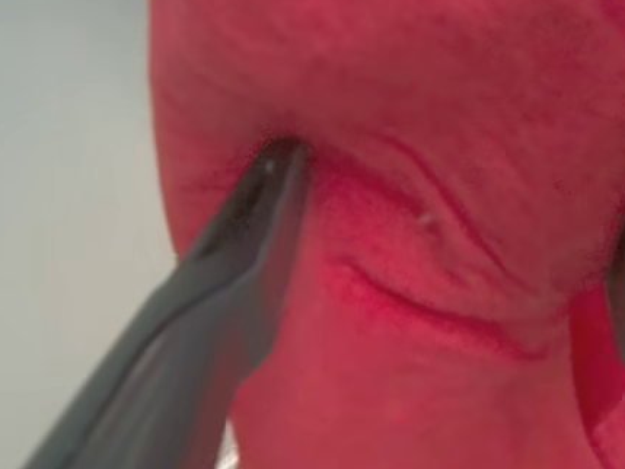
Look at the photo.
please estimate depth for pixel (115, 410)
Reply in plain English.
The estimated depth of pixel (115, 410) from the camera is 7.5 centimetres.
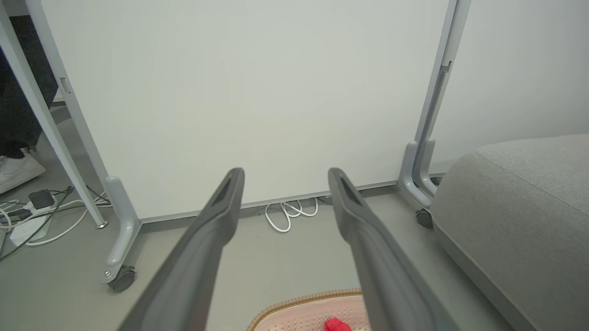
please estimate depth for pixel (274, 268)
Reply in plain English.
The estimated depth of pixel (274, 268) from the camera is 63.2 centimetres.
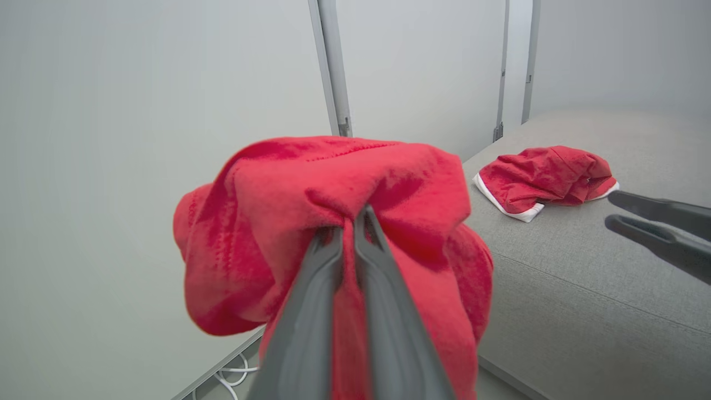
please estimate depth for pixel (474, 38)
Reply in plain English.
The estimated depth of pixel (474, 38) from the camera is 110.4 centimetres.
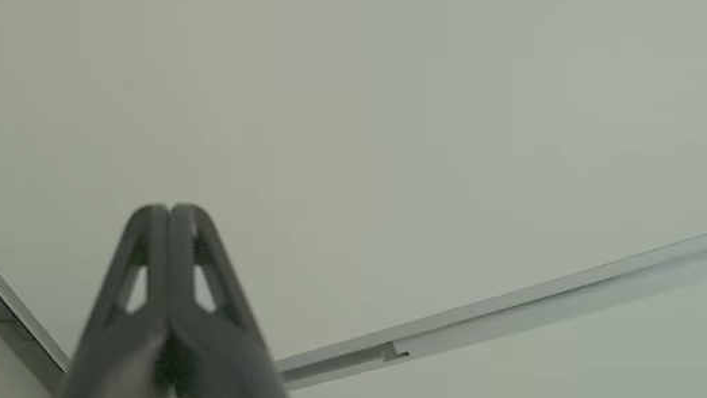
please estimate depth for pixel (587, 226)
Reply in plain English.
The estimated depth of pixel (587, 226) from the camera is 85.5 centimetres.
